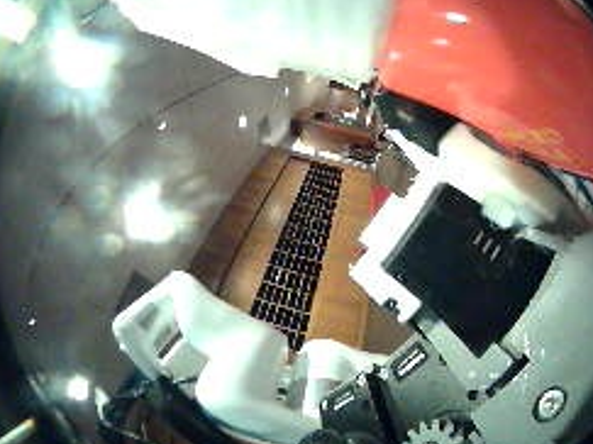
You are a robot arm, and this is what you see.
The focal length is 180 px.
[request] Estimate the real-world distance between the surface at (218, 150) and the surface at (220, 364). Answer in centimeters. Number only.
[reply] 335.3
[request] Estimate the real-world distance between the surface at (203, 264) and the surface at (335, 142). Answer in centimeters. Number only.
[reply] 456.5
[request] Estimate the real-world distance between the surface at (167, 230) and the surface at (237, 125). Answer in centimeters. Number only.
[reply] 218.1
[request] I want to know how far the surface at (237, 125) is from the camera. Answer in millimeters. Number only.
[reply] 3190
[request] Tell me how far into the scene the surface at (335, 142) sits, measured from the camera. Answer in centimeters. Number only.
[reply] 507.6
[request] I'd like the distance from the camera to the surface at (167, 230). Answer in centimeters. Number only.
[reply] 241.2
